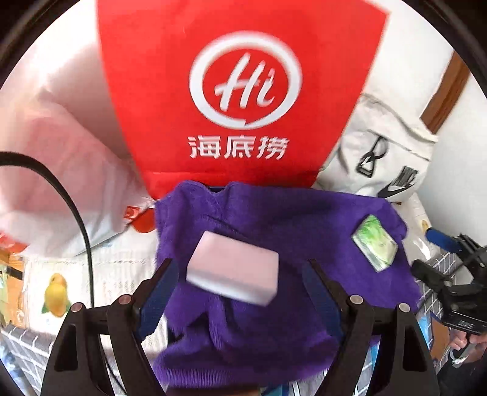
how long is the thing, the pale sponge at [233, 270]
approximately 8.3 cm
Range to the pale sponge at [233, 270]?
approximately 15.9 cm
